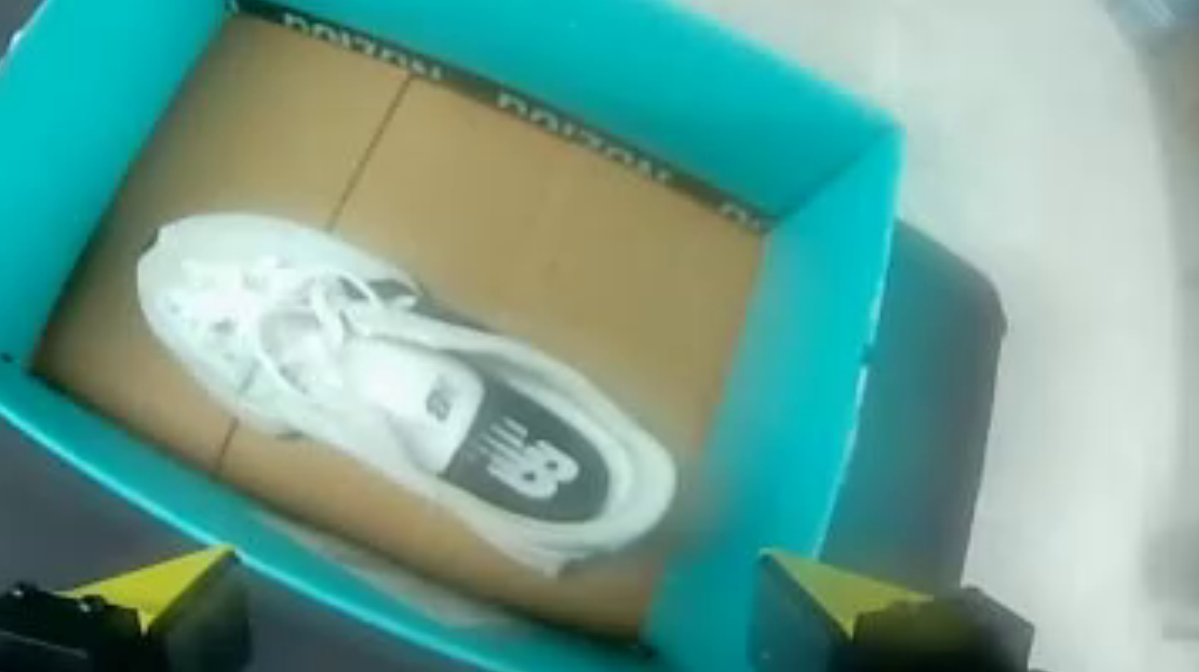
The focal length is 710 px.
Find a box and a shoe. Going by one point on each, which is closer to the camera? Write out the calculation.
Box: at (602, 62), depth ≈ 35.5 cm
Shoe: at (317, 344), depth ≈ 30.7 cm
Comparison: 30.7 < 35.5
Answer: shoe
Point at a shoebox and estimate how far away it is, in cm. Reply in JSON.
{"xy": [592, 169], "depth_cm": 43.8}
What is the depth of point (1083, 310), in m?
1.361
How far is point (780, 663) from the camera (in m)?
0.091
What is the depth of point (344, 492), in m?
0.368
